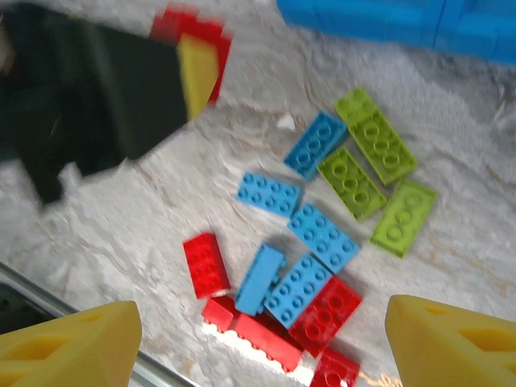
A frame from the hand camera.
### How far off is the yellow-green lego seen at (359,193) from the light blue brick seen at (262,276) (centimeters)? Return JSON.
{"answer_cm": 11.4}

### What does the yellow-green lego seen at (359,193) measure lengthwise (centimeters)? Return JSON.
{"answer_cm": 6.6}

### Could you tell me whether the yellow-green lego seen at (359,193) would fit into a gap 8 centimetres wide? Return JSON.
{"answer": true}

